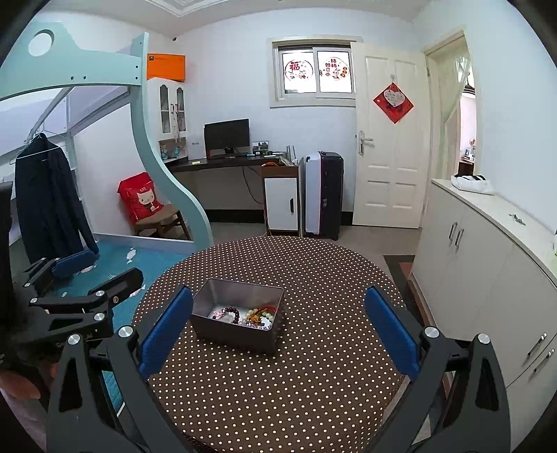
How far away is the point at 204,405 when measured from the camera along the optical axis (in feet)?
0.686

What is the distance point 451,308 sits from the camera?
769mm

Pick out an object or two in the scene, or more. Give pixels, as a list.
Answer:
- bracelets (248, 317)

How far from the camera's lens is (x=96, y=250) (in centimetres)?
103.8

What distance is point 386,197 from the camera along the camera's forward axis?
6.891 ft

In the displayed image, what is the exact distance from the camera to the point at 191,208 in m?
0.940

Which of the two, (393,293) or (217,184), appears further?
(217,184)

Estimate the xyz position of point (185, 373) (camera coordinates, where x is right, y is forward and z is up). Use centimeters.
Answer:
(-14.6, 25.6, -22.9)

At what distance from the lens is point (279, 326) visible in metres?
0.335

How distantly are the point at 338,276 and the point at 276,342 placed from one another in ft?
0.727

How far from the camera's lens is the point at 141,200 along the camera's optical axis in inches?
65.97

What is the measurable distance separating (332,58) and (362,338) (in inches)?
100.84

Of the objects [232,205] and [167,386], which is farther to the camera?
[232,205]

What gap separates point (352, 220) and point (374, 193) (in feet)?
1.287

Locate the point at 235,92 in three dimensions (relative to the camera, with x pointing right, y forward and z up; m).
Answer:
(-0.476, 2.002, 1.481)

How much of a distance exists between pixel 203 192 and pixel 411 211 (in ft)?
8.262

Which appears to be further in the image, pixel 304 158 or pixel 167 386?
pixel 304 158

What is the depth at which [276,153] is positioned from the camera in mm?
2026
